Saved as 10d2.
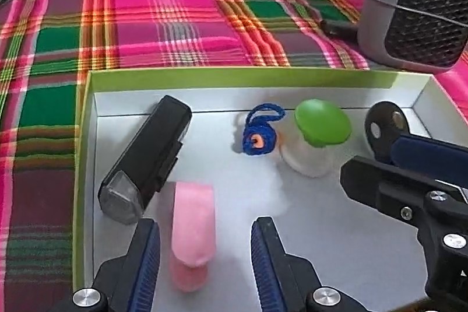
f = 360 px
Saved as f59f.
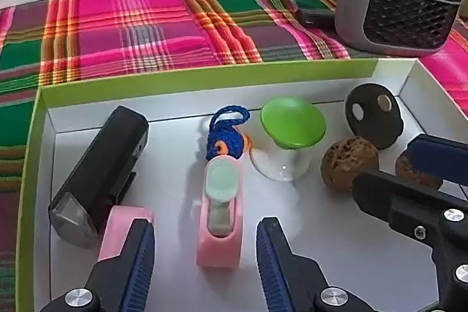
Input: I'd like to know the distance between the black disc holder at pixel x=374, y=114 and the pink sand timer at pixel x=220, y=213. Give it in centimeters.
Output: Straight line: 11.4 cm.
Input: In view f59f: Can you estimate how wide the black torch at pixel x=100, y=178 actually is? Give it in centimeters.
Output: 2.5 cm or so.
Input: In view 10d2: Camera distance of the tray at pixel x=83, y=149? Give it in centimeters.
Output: Maybe 15.6 cm.
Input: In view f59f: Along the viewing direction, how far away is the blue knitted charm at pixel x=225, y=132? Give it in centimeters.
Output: Roughly 17.6 cm.
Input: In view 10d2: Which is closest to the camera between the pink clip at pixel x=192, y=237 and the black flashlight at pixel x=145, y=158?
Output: The pink clip is nearer.
